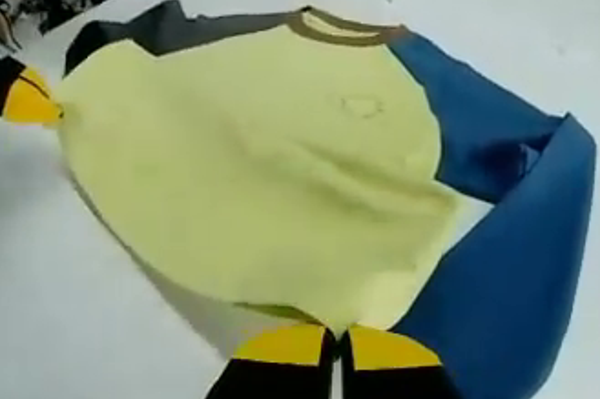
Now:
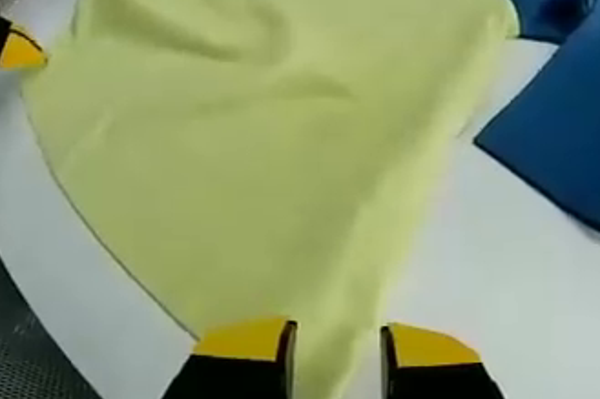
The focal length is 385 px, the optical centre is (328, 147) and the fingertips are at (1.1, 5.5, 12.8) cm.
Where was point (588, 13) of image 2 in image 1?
[526, 172]
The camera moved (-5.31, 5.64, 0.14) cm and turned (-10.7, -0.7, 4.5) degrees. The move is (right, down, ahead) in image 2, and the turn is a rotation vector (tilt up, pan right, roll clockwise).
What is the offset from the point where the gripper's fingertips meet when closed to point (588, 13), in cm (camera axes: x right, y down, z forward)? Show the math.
Same point in image 1: (526, 172)
Lens distortion: too large to triangulate
Estimated depth ≈ 21.4 cm
Right of the camera ≈ 18.2 cm
Down from the camera ≈ -9.4 cm
Offset = (right, down, depth) − fingertips = (18.2, -9.4, 21.4) − (1.1, 5.5, 12.8) = (17.1, -14.9, 8.6) cm
Would the fingertips close on that exact spot? no
